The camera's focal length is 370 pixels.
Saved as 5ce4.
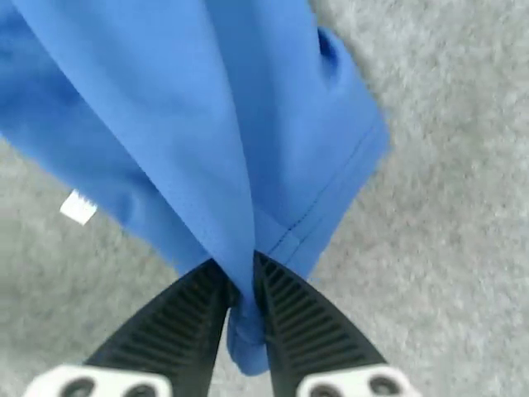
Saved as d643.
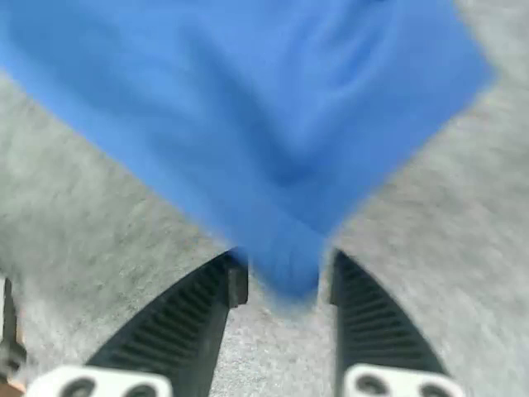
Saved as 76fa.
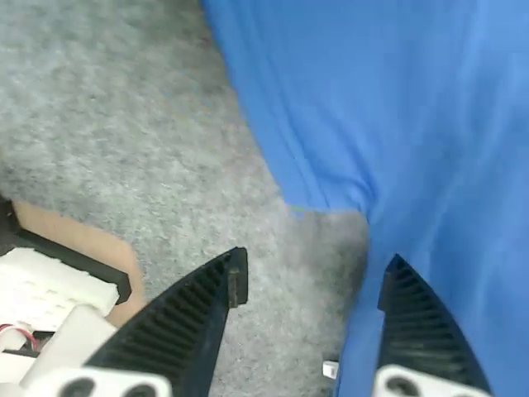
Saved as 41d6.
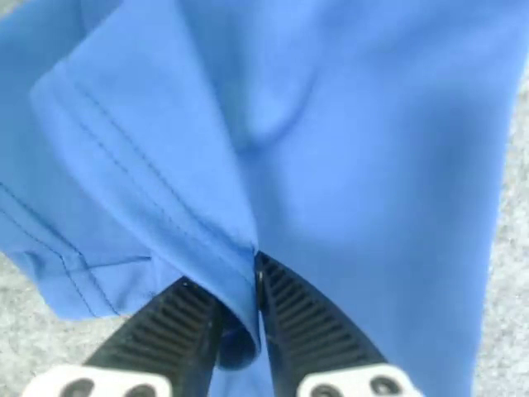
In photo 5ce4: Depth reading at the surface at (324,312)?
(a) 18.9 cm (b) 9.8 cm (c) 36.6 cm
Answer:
(b)
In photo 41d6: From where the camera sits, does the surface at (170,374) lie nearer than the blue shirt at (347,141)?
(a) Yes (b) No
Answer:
(a)
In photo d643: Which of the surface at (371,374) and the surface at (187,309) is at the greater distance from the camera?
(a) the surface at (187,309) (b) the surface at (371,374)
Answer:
(a)
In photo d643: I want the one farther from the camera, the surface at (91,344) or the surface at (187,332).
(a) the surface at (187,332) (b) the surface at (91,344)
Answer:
(b)
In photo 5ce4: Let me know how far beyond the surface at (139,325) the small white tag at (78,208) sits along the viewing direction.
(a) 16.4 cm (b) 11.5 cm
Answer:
(b)
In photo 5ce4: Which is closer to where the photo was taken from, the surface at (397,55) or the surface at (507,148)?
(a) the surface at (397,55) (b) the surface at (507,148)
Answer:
(a)
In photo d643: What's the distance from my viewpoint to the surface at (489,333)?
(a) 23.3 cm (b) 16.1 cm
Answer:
(a)
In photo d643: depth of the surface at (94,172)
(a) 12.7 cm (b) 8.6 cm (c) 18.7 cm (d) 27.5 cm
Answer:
(c)
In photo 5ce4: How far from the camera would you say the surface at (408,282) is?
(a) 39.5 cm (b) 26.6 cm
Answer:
(b)
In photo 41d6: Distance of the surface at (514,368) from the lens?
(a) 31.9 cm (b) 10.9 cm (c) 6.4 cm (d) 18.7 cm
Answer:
(d)
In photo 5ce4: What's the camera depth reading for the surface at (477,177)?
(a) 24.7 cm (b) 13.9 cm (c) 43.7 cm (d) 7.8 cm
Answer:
(a)
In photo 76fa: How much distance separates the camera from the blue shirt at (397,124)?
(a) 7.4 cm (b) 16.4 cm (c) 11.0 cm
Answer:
(b)
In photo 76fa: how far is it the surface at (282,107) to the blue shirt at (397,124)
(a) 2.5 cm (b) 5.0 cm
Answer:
(b)
